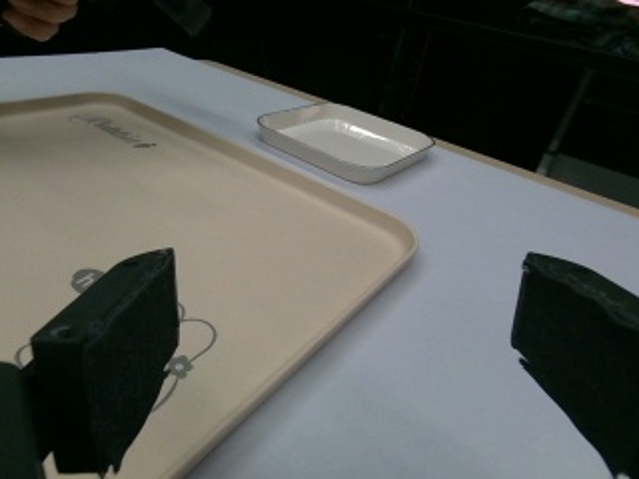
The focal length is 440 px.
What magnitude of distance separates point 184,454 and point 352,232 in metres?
0.19

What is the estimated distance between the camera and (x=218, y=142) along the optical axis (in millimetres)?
389

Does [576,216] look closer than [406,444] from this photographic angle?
No

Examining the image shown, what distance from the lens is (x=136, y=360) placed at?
0.07 meters

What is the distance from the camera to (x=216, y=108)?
0.50 metres

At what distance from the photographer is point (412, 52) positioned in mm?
1550

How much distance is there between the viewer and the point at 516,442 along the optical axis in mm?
195

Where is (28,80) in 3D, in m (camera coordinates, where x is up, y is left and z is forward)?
(0.185, 0.339, 0.489)

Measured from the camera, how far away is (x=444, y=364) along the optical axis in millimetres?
228

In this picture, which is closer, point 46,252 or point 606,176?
point 46,252

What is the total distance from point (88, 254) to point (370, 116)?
366 mm

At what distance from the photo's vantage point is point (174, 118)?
16.27 inches

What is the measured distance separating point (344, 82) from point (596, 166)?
998 millimetres

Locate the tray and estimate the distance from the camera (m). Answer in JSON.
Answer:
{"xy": [182, 228], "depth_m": 0.282}

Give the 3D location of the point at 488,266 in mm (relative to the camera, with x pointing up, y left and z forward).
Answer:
(-19, -119, 312)

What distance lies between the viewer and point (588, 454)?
0.644 ft

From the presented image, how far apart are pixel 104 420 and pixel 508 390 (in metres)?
0.20

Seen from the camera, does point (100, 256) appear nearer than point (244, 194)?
Yes
